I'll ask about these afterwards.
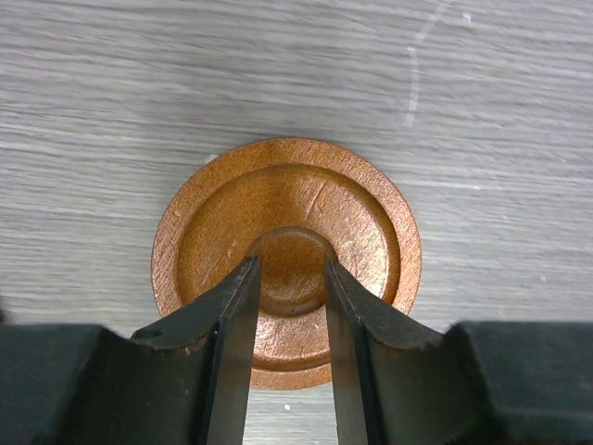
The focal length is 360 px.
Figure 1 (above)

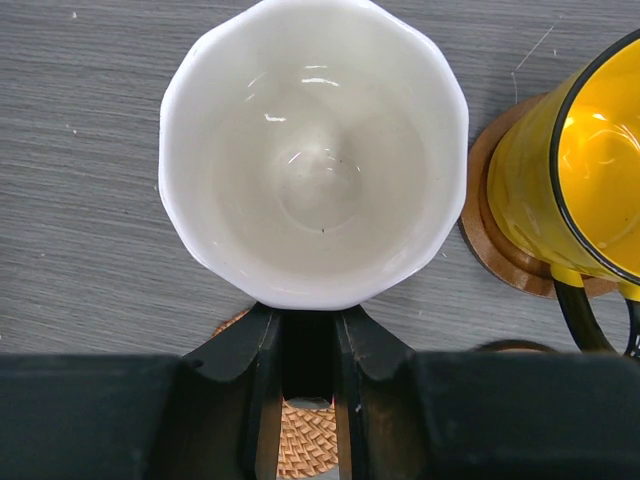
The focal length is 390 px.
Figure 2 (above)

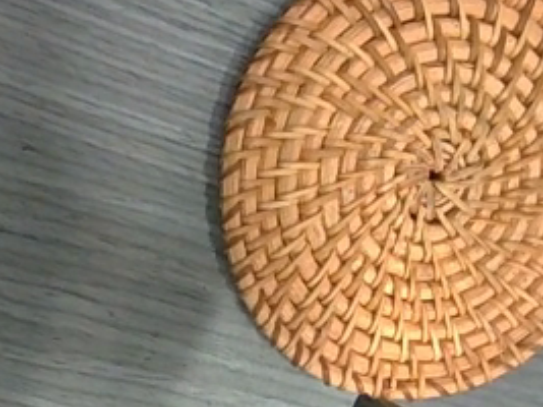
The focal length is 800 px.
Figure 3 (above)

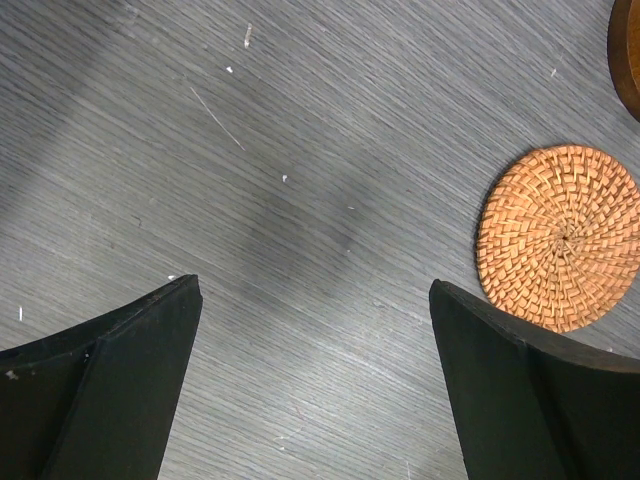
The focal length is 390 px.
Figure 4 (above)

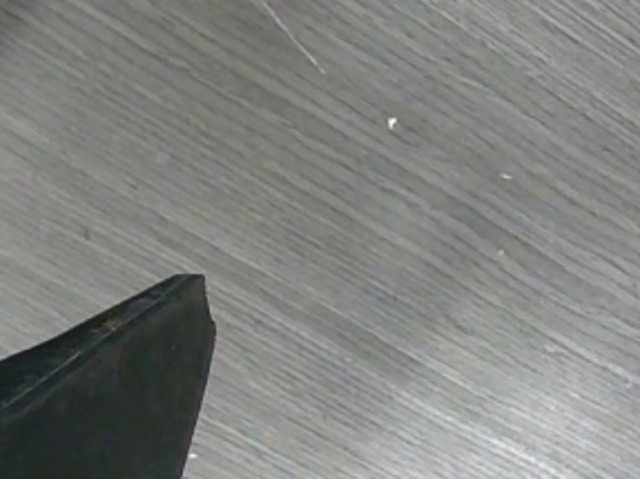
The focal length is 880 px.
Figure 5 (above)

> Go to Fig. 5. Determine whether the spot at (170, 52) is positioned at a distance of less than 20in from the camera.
yes
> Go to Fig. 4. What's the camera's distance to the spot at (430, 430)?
The distance from the camera to the spot at (430, 430) comes out to 8.9in.
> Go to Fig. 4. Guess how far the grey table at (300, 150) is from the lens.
The distance from the camera to the grey table at (300, 150) comes out to 7.5in.
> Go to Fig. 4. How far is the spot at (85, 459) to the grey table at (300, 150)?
The direct distance between the spot at (85, 459) and the grey table at (300, 150) works out to 5.8in.
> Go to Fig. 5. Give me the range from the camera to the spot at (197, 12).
In camera coordinates, the spot at (197, 12) has a depth of 9.5in.
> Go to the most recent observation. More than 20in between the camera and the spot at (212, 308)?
no
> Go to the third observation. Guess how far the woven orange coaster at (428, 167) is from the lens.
Looking through the camera, the woven orange coaster at (428, 167) is about 7.8in away.
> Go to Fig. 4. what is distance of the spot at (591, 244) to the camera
The image puts the spot at (591, 244) at a depth of 8.7in.
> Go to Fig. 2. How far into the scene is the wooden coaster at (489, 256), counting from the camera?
The camera sees the wooden coaster at (489, 256) at a depth of 8.2in.
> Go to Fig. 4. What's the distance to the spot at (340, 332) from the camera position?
The depth of the spot at (340, 332) is 8.2in.
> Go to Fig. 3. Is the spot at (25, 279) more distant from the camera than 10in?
no
